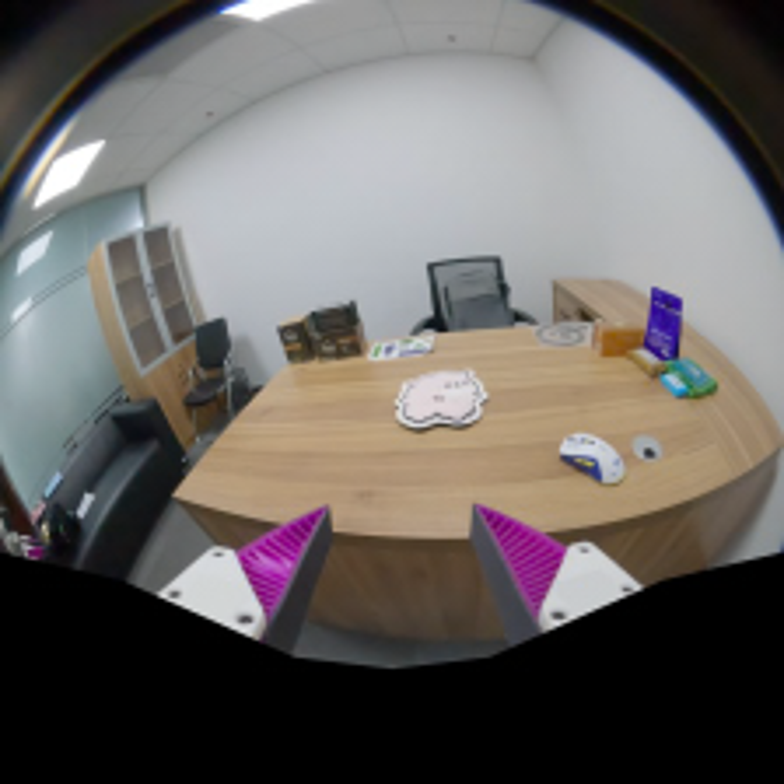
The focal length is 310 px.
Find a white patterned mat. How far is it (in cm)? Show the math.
Pixel: (446, 400)
Endpoints: (397, 400), (484, 400)
Size in pixels = 484 - 397 = 87 px
Real size ≈ 18.9 cm
Depth = focal length * real size / size in pixels = 310 * 18.9 / 87 = 67.3 cm
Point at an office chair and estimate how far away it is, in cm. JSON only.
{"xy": [470, 295], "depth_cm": 145.6}
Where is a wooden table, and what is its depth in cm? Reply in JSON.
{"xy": [351, 463], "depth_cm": 53.4}
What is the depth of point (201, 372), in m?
2.259
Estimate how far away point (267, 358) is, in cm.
245.6
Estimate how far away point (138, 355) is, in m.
1.611
